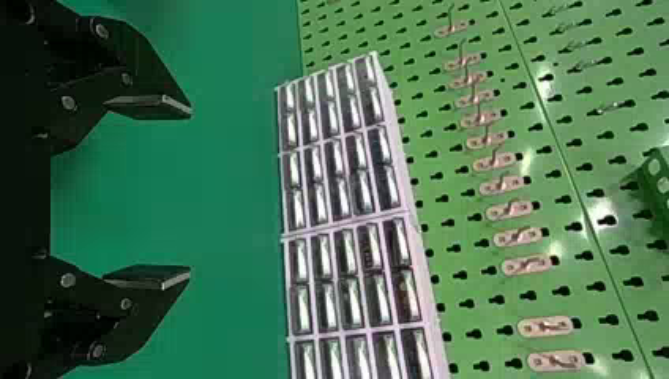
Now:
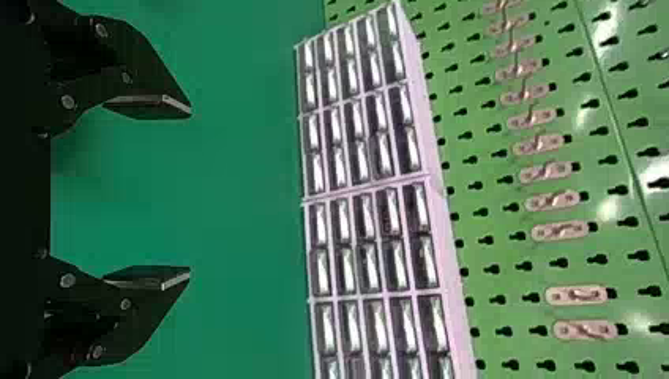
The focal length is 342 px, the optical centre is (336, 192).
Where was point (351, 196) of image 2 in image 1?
[332, 232]
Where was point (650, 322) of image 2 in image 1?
[613, 350]
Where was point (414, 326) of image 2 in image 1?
[398, 361]
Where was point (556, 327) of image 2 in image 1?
[530, 359]
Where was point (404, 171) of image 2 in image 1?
[384, 207]
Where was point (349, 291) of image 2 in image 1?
[331, 328]
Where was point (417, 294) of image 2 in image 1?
[400, 328]
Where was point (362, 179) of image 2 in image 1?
[342, 215]
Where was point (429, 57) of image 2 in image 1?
[401, 104]
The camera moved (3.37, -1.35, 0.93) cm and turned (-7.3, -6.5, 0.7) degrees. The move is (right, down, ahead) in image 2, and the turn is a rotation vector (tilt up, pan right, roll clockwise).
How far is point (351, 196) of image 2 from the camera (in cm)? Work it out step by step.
Same point in image 1: (332, 232)
Lens distortion: small
Without the rotation = (332, 232) rotated by (7.3, 6.5, -0.7) degrees = (371, 188)
Parallax in x = 371 - 351 = 20 px
Pixels from centre = 371 - 336 = 35 px
Depth = (focal length * move right - pixels from centre * move ahead) / parallax = (342 * 3.37 - 35 * 0.93) / 20 = (1152.54 - 32.55) / 20 = 1119.99 / 20 = 56.0 cm
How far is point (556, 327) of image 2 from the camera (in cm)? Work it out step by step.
Same point in image 1: (530, 359)
Lens distortion: small
Without the rotation = (530, 359) rotated by (7.3, 6.5, -0.7) degrees = (574, 315)
Parallax in x = 574 - 556 = 18 px
Pixels from centre = 574 - 336 = 238 px
Depth = (focal length * move right - pixels from centre * move ahead) / parallax = (342 * 3.37 - 238 * 0.93) / 18 = (1152.54 - 221.34) / 18 = 931.2 / 18 = 51.7 cm
